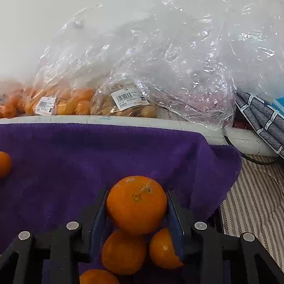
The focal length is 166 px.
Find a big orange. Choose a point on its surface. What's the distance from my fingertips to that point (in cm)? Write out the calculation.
Where the fingertips would meet: pixel (137, 197), depth ≈ 12.9 cm
Big orange: pixel (136, 204), depth ≈ 9.5 cm
Forward = object depth − fingertip depth = 9.5 − 12.9 = -3.4 cm
Right of the fingertips ≈ -0.1 cm
Down from the fingertips ≈ -0.5 cm
Straight-line distance = √(forward² + right² + down²) = √((-3.4)² + (-0.1)² + (-0.5)²) = 3.4 cm
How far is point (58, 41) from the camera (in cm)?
25.9
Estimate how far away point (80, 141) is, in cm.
20.0
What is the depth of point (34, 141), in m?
0.204
